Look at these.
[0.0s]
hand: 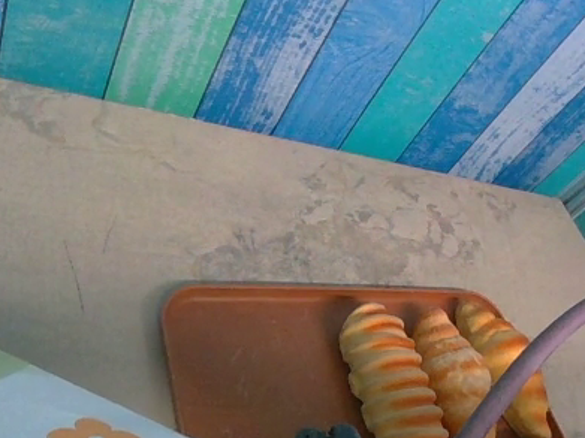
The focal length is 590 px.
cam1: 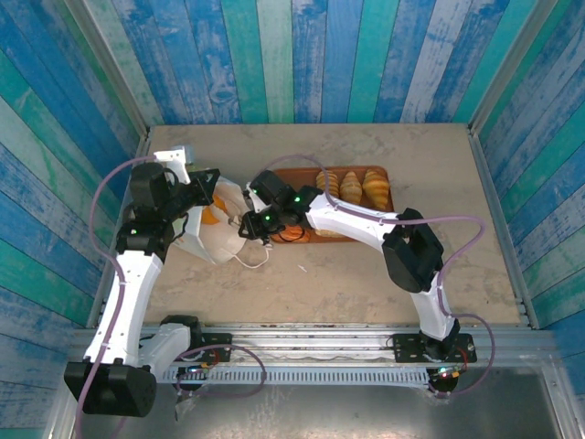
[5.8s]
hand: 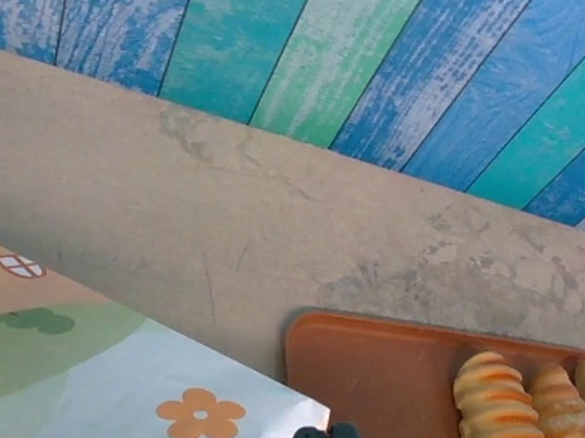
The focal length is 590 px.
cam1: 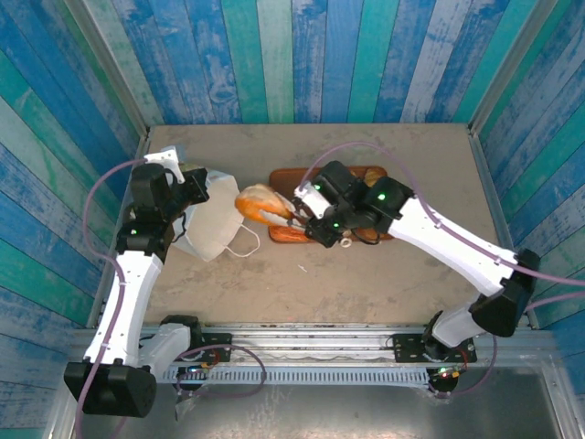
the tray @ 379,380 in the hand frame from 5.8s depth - 18.1 inches
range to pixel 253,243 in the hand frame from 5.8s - 19.7 inches
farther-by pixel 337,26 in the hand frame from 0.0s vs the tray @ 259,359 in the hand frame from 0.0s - 5.7 inches
